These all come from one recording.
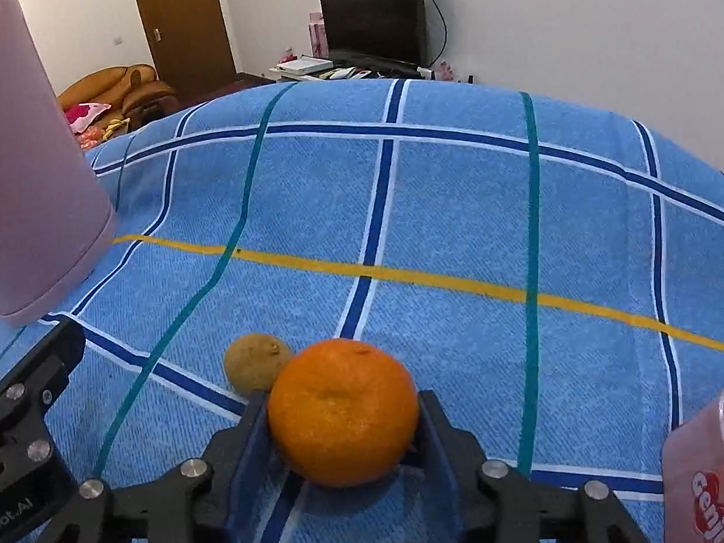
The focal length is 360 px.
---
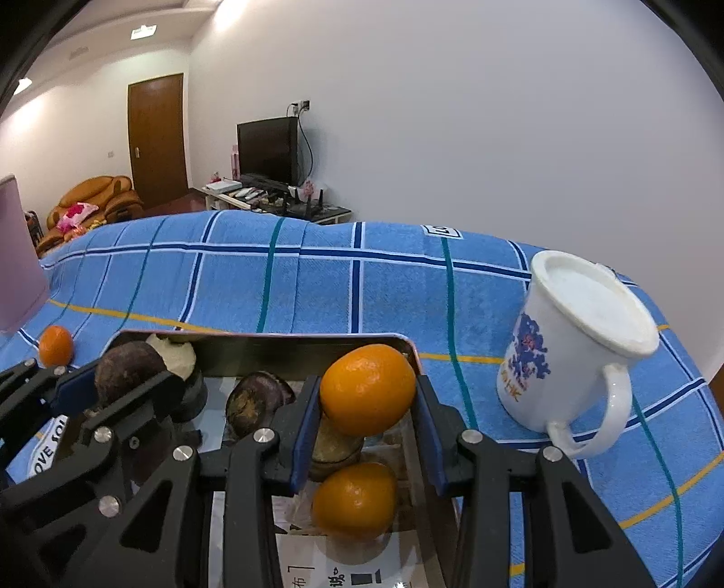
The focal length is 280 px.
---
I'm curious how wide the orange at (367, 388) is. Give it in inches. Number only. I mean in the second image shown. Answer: 1.6
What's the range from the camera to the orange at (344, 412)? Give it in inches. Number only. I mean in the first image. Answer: 3.7
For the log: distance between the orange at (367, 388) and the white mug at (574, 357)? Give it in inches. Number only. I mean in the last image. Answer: 4.2
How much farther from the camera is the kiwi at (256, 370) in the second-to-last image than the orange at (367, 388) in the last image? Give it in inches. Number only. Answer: 1.0
